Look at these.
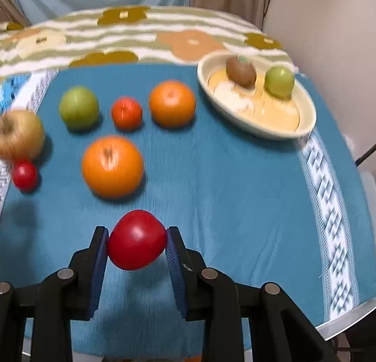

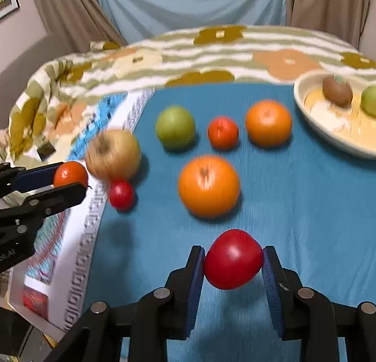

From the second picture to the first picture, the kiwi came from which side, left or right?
Right.

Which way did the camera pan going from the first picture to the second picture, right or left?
Left.

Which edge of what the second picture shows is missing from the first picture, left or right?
Left.

